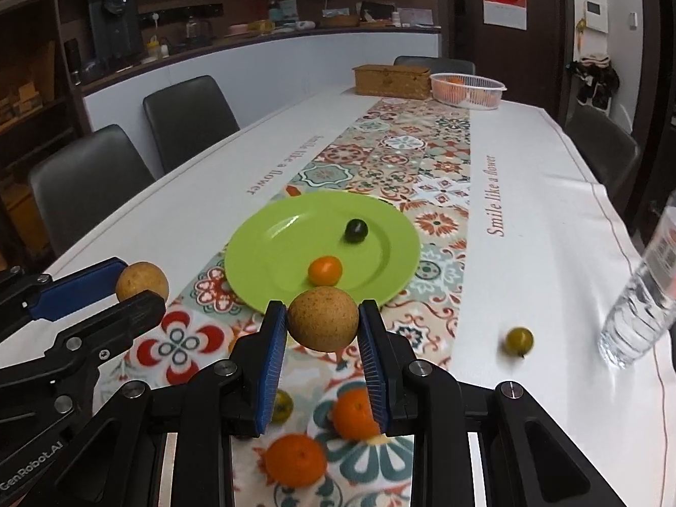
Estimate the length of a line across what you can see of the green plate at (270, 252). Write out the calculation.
Real size ≈ 21.8 cm
Opposite edges: (225, 255), (419, 243)
Size in pixels = √((419 − 225)² + (255 − 243)²) = 194 px
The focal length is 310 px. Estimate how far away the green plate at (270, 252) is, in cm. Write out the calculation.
Distance = focal length × real size / size in pixels = 310 × 21.8 / 194 = 34.8 cm
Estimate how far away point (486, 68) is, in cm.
185.9
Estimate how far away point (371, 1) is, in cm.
174.9
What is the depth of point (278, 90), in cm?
168.7
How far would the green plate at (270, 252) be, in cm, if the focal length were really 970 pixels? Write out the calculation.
Distance = focal length × real size / size in pixels = 970 × 21.8 / 194 = 109.0 cm
